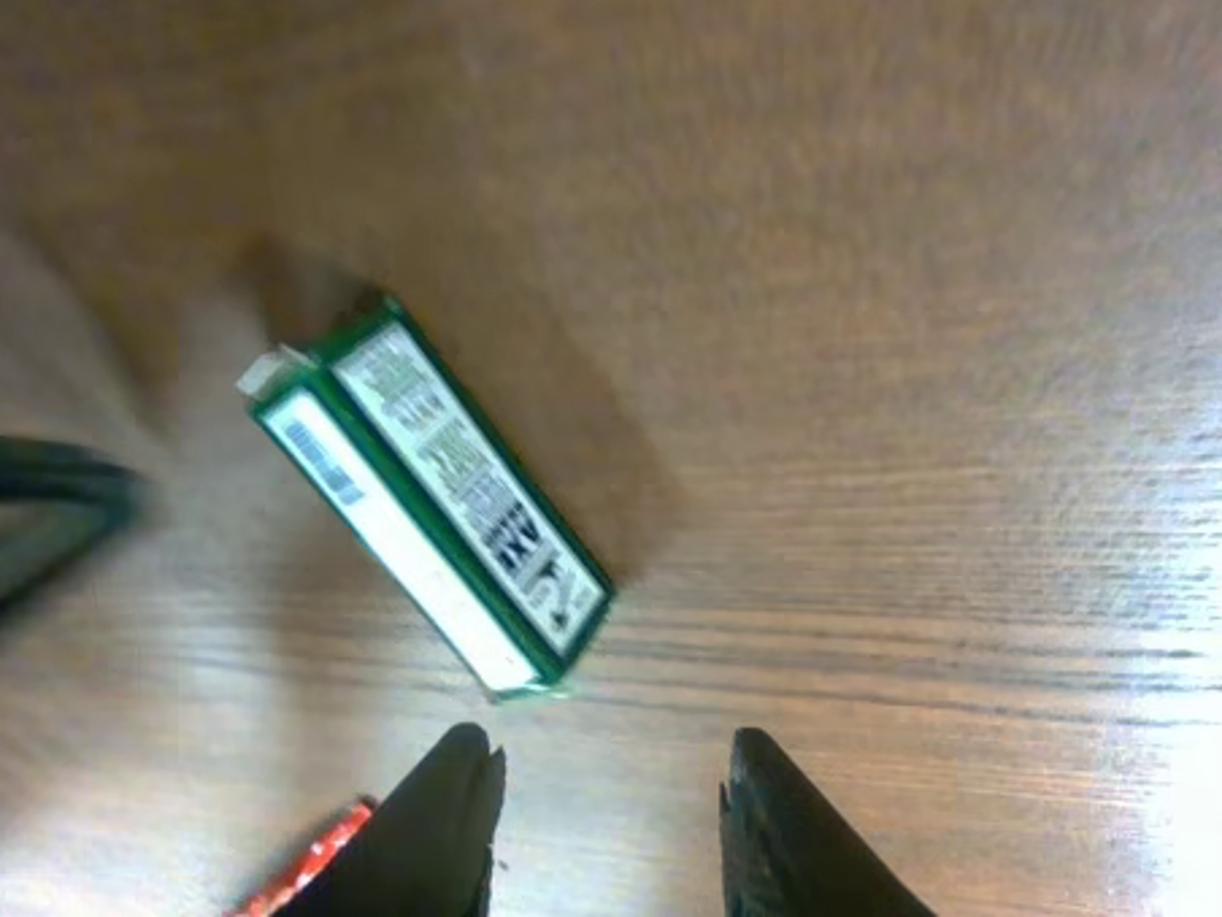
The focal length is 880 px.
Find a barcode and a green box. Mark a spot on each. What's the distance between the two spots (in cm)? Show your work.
Barcode: pixel (306, 447), depth: about 19.1 cm
Green box: pixel (379, 426), depth: about 19.3 cm
Difference across the image: about 1.6 cm
Depth difference = 19.3 - 19.1 = 0.2 cm
Distance = sqrt(difference across the image^2 + depth difference^2) = sqrt(1.6^2 + 0.2^2) = 1.6 cm
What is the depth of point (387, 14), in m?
0.175
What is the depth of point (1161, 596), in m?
0.182
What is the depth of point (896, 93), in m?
0.153
